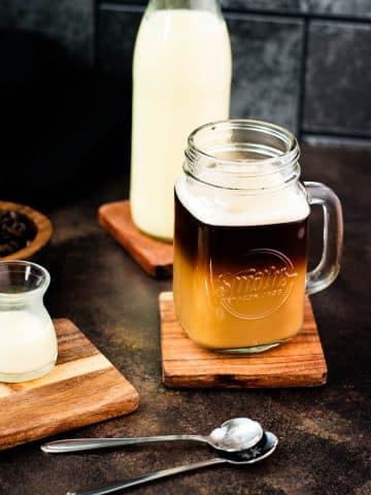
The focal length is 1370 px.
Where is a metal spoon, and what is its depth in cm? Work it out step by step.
Location: (216, 438)
Endpoints: (41, 447), (262, 432)
Apparent span = sqrt((262 - 41)**2 + (447 - 432)**2) = 222 px
True span ~ 12.3 cm
Distance from the camera = focal length * true span / apparent span = 1370 * 12.3 / 222 = 75.9 cm
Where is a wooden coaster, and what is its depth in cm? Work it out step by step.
Location: (238, 366)
Endpoints: (162, 352), (325, 364)
Apparent span = sqrt((325 - 162)**2 + (364 - 352)**2) = 163 px
True span ~ 9.8 cm
Distance from the camera = focal length * true span / apparent span = 1370 * 9.8 / 163 = 82.4 cm
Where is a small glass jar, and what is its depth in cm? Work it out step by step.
Location: (247, 236)
Endpoints: (247, 352), (249, 121)
Apparent span = sqrt((249 - 247)**2 + (352 - 121)**2) = 231 px
True span ~ 13.7 cm
Distance from the camera = focal length * true span / apparent span = 1370 * 13.7 / 231 = 81.3 cm
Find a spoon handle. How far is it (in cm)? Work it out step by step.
Location: (111, 441)
Endpoints: (41, 448), (204, 437)
Apparent span = sqrt((204 - 41)**2 + (448 - 437)**2) = 163 px
True span ~ 9.1 cm
Distance from the camera = focal length * true span / apparent span = 1370 * 9.1 / 163 = 76.5 cm
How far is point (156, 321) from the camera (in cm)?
89.8
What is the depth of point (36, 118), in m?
1.135
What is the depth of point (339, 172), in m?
1.163
